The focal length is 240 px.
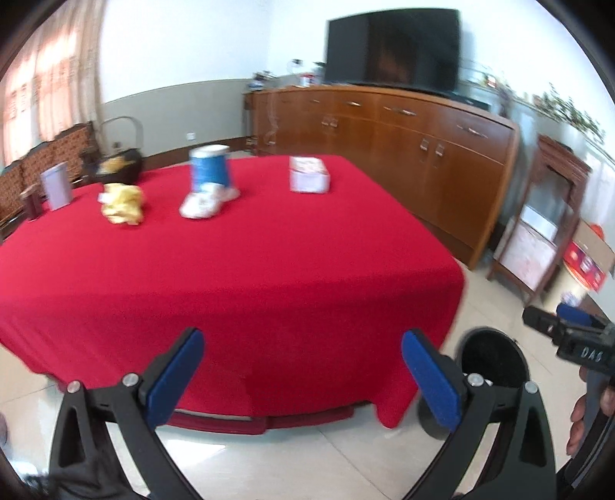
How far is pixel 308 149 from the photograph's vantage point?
5.474 ft

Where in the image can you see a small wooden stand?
(564,154)

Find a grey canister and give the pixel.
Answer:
(58, 189)

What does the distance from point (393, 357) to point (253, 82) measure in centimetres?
295.4

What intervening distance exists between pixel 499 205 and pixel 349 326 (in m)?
1.034

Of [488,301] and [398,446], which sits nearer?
[398,446]

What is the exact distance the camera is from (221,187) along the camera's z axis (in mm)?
323

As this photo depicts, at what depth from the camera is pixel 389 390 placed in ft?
1.181

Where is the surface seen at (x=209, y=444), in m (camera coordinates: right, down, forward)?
(-0.216, 0.431, 0.402)

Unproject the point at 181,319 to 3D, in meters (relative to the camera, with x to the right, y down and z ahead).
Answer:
(-0.114, 0.054, 0.200)

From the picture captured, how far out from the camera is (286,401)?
1.128 feet

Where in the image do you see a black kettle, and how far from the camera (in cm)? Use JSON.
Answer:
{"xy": [117, 164], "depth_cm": 40.6}

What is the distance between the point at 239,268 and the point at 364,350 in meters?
0.183

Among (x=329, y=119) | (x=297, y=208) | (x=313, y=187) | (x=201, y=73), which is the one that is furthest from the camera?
(x=201, y=73)

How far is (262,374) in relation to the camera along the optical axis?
27.4 cm

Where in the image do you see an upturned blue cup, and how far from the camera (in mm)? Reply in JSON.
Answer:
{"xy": [210, 171], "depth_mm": 318}

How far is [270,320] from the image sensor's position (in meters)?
0.215

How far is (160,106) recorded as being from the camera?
1.797 meters

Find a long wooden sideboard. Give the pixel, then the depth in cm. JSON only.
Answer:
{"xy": [404, 127], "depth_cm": 99.9}

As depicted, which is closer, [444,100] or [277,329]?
[277,329]

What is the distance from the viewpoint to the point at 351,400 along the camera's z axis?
1.306ft

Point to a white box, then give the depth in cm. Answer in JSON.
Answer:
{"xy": [309, 178], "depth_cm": 36.6}

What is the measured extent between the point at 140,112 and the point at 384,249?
9.303 feet
